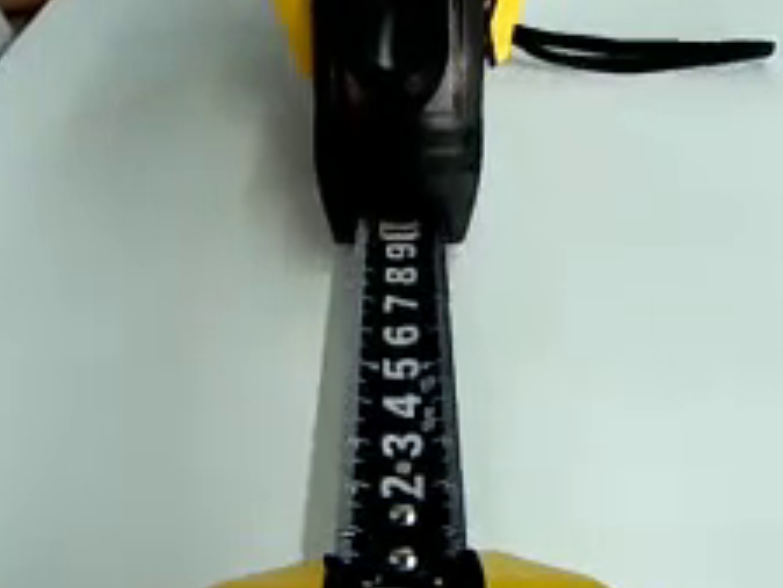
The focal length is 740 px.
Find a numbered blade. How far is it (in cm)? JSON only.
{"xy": [405, 541], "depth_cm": 12.1}
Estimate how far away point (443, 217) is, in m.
0.19
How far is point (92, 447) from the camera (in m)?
0.16
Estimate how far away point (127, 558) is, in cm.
14.2
